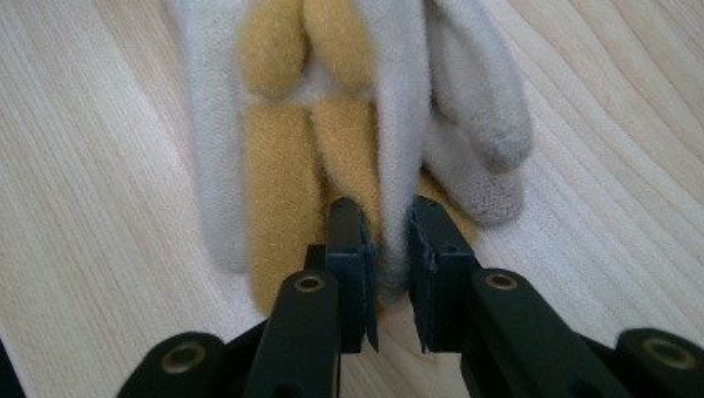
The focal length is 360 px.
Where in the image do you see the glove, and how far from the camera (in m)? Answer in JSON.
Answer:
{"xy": [284, 166], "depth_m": 0.084}

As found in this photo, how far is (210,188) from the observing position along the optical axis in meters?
0.10

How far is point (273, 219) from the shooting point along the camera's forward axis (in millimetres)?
88

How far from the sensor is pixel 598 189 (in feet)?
0.40

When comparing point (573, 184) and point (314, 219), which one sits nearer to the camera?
point (314, 219)

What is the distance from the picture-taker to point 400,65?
8.2cm

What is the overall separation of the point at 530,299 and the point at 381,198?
0.126ft

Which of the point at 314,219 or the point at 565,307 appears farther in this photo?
the point at 565,307

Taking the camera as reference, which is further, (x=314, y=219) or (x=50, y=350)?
(x=50, y=350)

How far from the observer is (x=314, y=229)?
88mm

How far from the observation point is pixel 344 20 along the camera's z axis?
0.249 ft

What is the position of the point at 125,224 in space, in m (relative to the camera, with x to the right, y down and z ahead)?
(-0.079, 0.009, 0.125)

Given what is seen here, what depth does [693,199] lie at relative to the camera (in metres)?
0.12

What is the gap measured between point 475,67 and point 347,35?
0.04m

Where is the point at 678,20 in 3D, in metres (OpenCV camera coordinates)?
(0.119, -0.065, 0.131)

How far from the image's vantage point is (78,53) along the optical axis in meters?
0.14

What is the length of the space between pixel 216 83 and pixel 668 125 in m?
0.15

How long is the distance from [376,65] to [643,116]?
107 mm
